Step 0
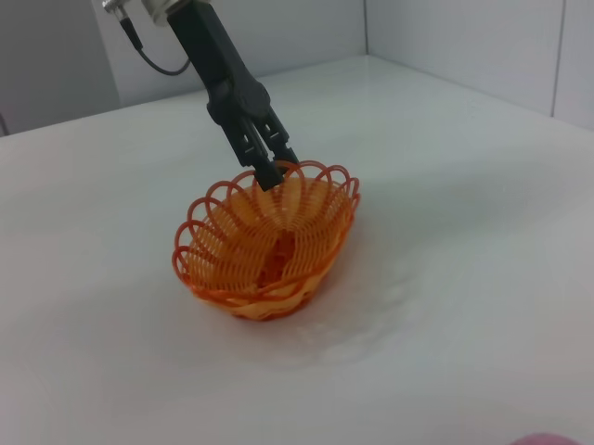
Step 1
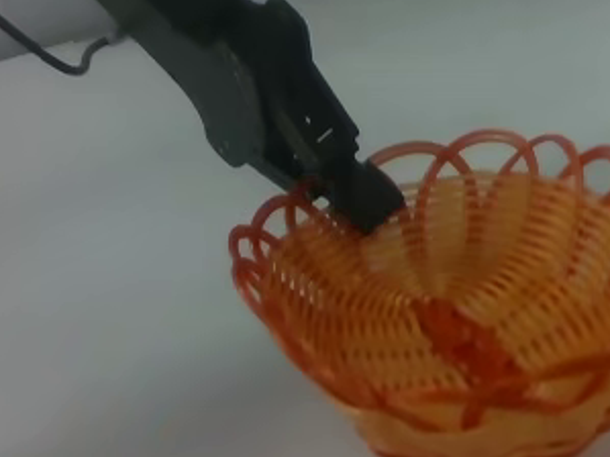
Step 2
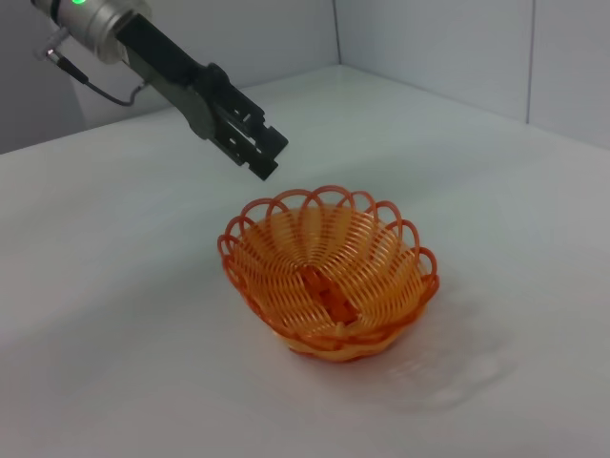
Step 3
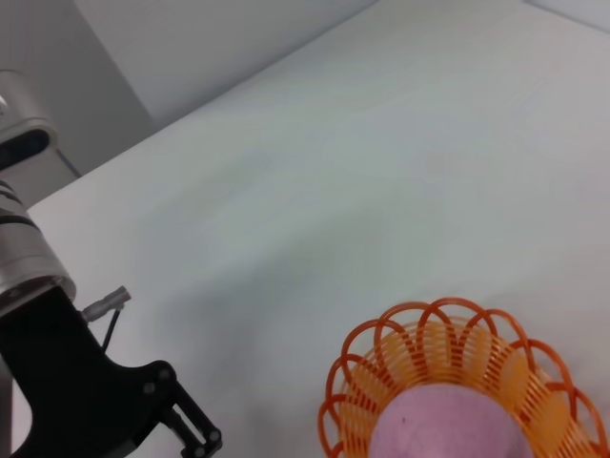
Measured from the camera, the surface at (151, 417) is 27 centimetres away.
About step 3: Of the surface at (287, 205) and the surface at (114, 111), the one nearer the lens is the surface at (287, 205).
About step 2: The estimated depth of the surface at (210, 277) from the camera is 44 centimetres.
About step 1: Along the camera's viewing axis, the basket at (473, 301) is 42 centimetres out.
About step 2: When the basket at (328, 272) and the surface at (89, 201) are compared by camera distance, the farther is the surface at (89, 201).
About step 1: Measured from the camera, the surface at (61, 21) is 87 centimetres away.
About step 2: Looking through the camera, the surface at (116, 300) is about 43 centimetres away.
